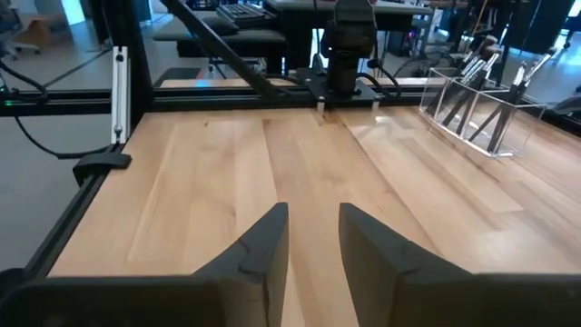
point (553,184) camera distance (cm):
37.1
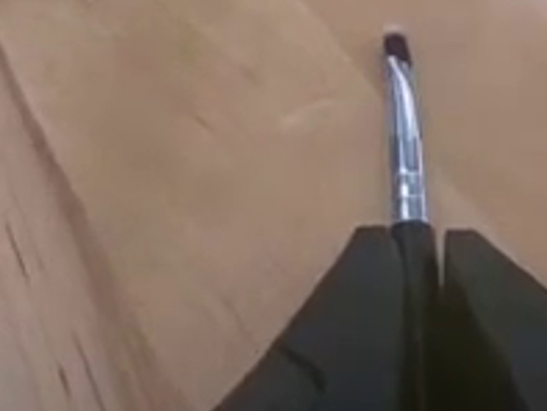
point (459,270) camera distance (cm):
9.4
